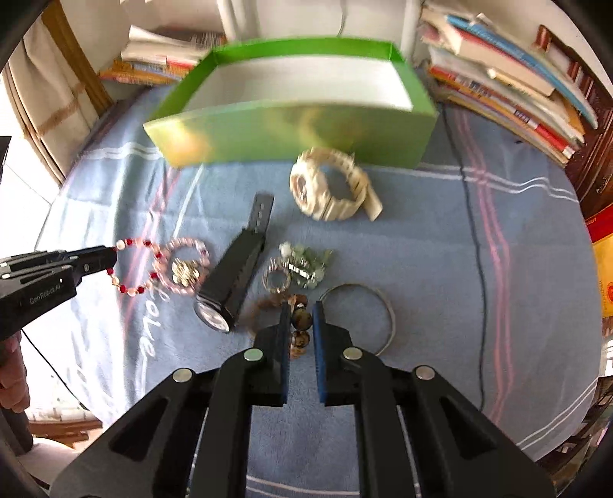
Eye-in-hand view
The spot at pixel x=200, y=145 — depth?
Approximately 20.3 cm.
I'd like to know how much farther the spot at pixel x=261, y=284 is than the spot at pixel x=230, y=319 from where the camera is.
Approximately 2.9 cm.
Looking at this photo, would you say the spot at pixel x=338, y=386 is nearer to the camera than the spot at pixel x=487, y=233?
Yes.
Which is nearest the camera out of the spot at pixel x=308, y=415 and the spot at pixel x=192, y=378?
The spot at pixel x=192, y=378.
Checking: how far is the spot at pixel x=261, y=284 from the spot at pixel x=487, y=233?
Approximately 21.6 cm.
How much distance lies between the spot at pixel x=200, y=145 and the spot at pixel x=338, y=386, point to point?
Approximately 23.2 cm.
